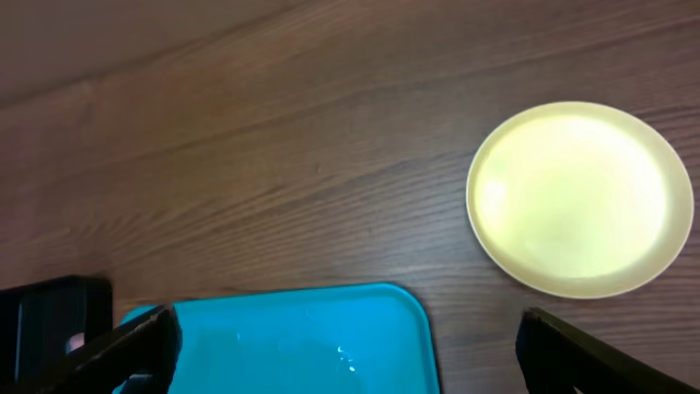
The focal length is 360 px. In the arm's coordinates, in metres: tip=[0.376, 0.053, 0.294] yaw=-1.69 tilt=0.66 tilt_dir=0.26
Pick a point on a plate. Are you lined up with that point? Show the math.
Plate: pixel (580, 197)
Spot straight below the gripper: (425, 277)
Error right in the image ≈ 0.153 m
Error up in the image ≈ 0.080 m
Image right, in the arm's axes = (cos(yaw), sin(yaw)) = (cos(-1.69), sin(-1.69)) = (-0.119, -0.993)
Image up, in the arm's axes = (-sin(yaw), cos(yaw)) = (0.993, -0.119)
Move = error right · image right + error up · image up = 0.153 · (-0.119, -0.993) + 0.080 · (0.993, -0.119) = (0.061, -0.161) m
Goal = tip + move = (0.376, 0.053) + (0.061, -0.161) = (0.437, -0.108) m
Length of the move = √(0.061² + (-0.161)²) = 0.172 m
Lined up (within 0.02 m)? 0.172 ≥ 0.02, so no
